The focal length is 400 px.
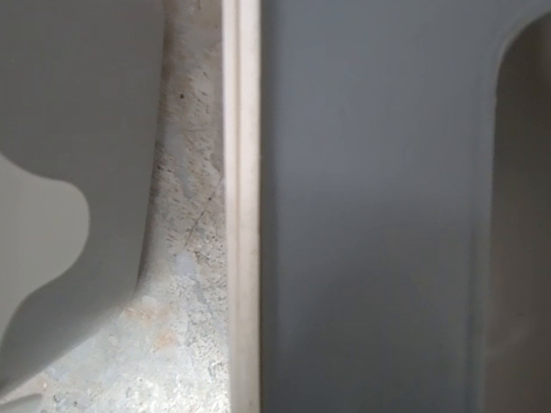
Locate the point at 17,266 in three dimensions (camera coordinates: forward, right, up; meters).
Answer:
(0.086, -0.046, -0.010)

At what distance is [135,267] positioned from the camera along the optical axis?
138mm

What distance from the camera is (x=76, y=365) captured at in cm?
15.2

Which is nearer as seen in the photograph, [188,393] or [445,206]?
[445,206]

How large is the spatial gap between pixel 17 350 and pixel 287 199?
0.200 feet

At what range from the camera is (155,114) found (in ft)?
0.445

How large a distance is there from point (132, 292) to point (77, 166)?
56 millimetres

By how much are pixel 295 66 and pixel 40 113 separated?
5.1cm

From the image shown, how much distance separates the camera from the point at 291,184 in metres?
0.069

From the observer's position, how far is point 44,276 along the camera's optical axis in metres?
0.092

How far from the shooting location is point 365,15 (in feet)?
0.208

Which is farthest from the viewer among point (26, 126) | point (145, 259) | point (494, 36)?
point (145, 259)

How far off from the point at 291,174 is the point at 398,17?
0.030 meters

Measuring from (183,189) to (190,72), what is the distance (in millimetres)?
35

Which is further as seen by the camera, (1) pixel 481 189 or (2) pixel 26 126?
(2) pixel 26 126

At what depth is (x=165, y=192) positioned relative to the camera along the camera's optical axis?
142 millimetres

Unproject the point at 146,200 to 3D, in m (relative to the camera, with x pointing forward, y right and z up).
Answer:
(0.138, -0.038, 0.002)

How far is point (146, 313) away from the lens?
146mm

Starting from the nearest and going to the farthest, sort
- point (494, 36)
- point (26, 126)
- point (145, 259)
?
point (494, 36) → point (26, 126) → point (145, 259)

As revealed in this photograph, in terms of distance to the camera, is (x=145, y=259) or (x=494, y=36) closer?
(x=494, y=36)

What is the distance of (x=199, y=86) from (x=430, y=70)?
91 mm

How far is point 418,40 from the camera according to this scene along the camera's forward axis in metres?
0.062

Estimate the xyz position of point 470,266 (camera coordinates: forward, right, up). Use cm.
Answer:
(6.7, 3.6, -1.0)
